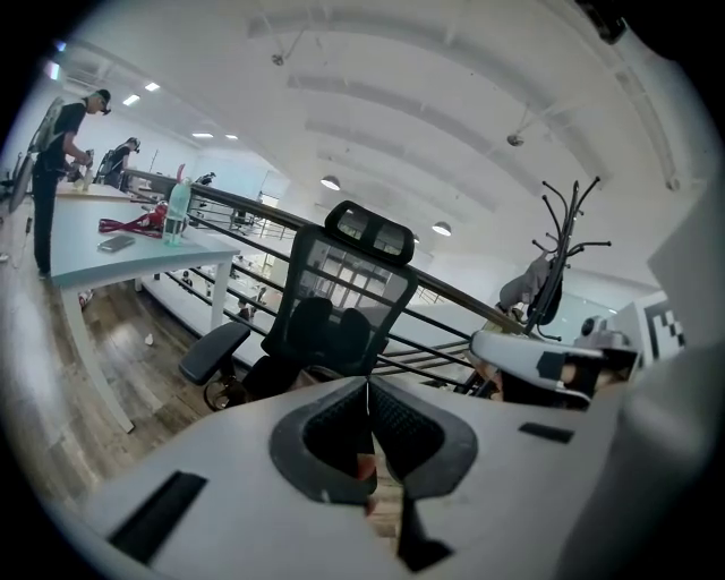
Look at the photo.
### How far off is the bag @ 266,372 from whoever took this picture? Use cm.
Somewhere near 55 cm.

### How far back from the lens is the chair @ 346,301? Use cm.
It's about 65 cm away.

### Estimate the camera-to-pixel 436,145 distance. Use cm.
256 cm.

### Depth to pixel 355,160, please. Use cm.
387 cm or so.

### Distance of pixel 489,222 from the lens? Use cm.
367 cm, roughly.

